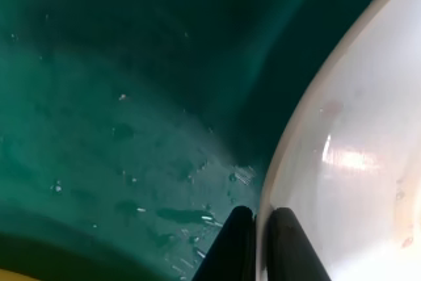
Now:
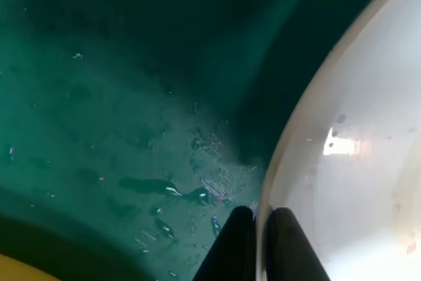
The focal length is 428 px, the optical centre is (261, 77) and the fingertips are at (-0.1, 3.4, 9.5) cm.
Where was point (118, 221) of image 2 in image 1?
[157, 249]
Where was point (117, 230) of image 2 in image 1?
[156, 258]
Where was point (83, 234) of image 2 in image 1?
[123, 261]
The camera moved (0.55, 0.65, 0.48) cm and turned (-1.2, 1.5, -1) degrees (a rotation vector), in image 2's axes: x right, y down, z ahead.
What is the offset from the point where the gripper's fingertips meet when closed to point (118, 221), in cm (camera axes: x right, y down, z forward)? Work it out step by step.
Match in image 1: (157, 249)
Lens distortion: small
With the camera's turn undone = (157, 249) rotated by (1.2, -1.5, 1) degrees = (143, 238)
Disparity in x = 143 - 118 = 25 px
Pixels from centre = 143 - 261 = -118 px
Depth = (focal length * move right - pixels from centre * move ahead) / disparity = (428 * 0.55 - (-118) * 0.48) / 25 = (235.4 - (-56.64)) / 25 = 292.04 / 25 = 11.7 cm
Right of the camera = (x - centre x) * depth / focal length = (118 - 261) * 11.7 / 428 = -3.9 cm
Down from the camera = (y - centre y) * depth / focal length = (221 - 77) * 11.7 / 428 = 3.9 cm
From the fingertips = (right, down, depth) - fingertips = (-3.9, 3.9, 11.7) - (-0.1, 3.4, 9.5) = (-3.8, 0.5, 2.2) cm
Would the fingertips close on that exact spot? no
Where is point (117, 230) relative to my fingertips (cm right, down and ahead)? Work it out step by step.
Match in image 1: (156, 258)
Lens distortion: small
With the camera's turn undone = (156, 258) rotated by (1.2, -1.5, 1) degrees = (142, 247)
Disparity in x = 142 - 117 = 25 px
Pixels from centre = 142 - 261 = -119 px
Depth = (focal length * move right - pixels from centre * move ahead) / disparity = (428 * 0.55 - (-119) * 0.48) / 25 = (235.4 - (-57.12)) / 25 = 292.52 / 25 = 11.7 cm
Right of the camera = (x - centre x) * depth / focal length = (117 - 261) * 11.7 / 428 = -3.9 cm
Down from the camera = (y - centre y) * depth / focal length = (230 - 77) * 11.7 / 428 = 4.2 cm
From the fingertips = (right, down, depth) - fingertips = (-3.9, 4.2, 11.7) - (-0.1, 3.4, 9.5) = (-3.8, 0.8, 2.2) cm
Would the fingertips close on that exact spot? no
